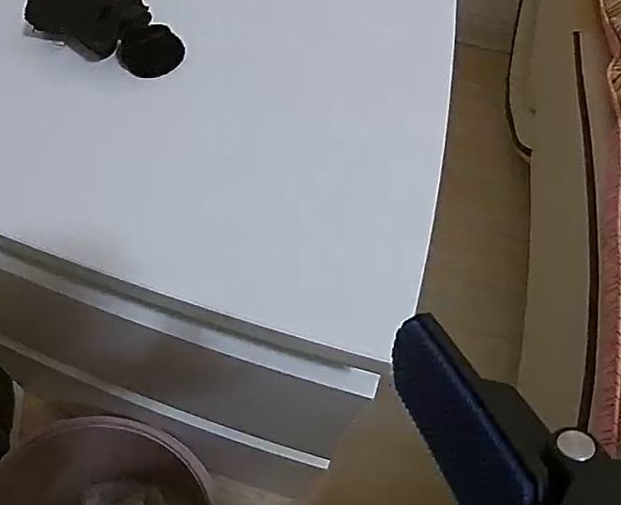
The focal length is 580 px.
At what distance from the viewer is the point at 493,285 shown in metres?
0.803

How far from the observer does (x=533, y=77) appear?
873mm

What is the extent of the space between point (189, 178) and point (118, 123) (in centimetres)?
5.8

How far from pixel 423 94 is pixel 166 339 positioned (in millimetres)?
191

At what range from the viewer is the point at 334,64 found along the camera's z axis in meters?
0.323

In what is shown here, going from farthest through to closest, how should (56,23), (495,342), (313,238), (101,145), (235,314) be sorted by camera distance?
(495,342) → (56,23) → (101,145) → (313,238) → (235,314)

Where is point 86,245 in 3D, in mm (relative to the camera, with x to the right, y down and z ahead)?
(-101, -2, 248)

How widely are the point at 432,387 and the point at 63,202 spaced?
21.5 cm

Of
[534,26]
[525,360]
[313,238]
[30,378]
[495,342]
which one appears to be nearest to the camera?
[313,238]

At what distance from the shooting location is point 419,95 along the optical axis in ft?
1.024

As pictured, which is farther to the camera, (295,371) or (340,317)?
(295,371)

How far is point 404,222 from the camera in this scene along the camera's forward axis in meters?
0.265

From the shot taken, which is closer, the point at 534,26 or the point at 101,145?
the point at 101,145

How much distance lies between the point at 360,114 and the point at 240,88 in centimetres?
6.8

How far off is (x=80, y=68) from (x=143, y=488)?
469mm

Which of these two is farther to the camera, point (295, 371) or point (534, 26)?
point (534, 26)

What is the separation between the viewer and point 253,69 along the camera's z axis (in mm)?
317

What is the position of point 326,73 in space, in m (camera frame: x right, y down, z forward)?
(0.012, -0.100, 0.318)

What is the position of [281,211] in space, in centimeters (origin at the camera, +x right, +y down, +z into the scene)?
(-1.3, -1.9, 26.5)

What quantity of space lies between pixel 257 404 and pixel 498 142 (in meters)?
0.765

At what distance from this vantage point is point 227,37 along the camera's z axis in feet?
1.096

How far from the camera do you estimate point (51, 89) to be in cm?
30.2

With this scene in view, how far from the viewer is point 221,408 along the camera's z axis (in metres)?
0.365
